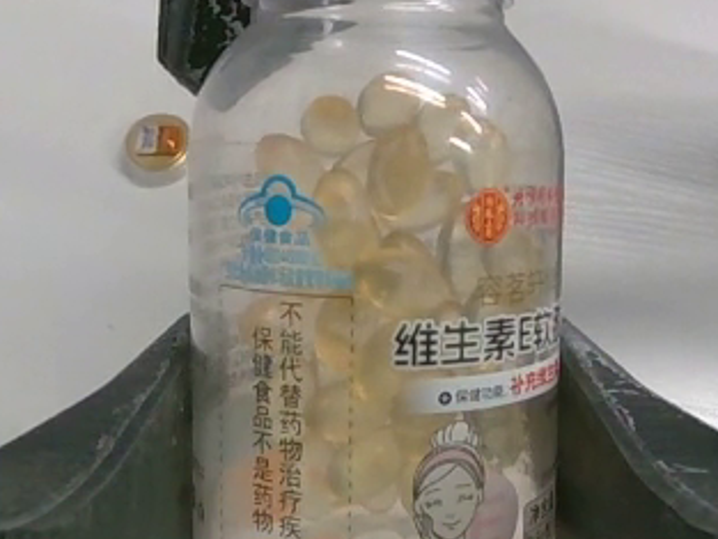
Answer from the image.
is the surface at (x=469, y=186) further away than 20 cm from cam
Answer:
No
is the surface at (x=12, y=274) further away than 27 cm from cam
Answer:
Yes
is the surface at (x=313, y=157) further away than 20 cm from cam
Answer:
No
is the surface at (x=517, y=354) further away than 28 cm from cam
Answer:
No
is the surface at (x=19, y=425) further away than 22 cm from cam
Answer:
Yes
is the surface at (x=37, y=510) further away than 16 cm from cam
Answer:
No
